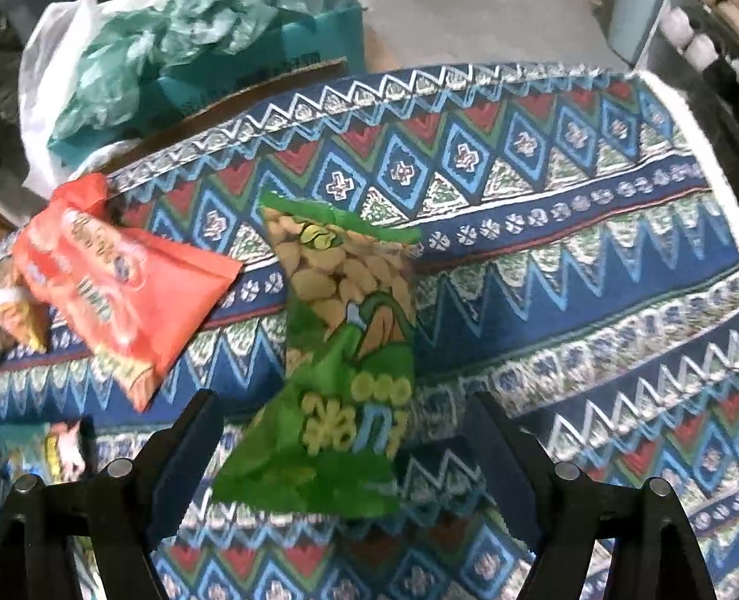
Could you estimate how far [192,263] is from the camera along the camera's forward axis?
6.05 inches

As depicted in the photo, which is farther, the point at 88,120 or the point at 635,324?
the point at 88,120

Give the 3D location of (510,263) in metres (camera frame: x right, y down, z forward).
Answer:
(0.060, -0.015, 0.146)

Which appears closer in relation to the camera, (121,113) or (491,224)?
(491,224)

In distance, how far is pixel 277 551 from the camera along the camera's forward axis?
0.417 ft

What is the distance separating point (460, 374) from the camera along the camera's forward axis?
0.14 m

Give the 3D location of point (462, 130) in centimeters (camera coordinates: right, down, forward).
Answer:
(4.8, -8.5, 16.5)

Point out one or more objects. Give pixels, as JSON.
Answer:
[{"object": "green peanut bag", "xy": [340, 351]}]

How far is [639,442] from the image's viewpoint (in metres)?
0.12

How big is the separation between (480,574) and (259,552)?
0.319ft

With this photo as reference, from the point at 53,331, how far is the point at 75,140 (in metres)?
0.15

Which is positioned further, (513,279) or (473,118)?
(473,118)

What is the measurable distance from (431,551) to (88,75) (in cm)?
35.9

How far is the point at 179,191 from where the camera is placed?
0.17 metres

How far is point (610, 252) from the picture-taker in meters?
0.14

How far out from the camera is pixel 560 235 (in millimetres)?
146

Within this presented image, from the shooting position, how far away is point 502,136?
162 millimetres

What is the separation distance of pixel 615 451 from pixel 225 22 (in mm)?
321
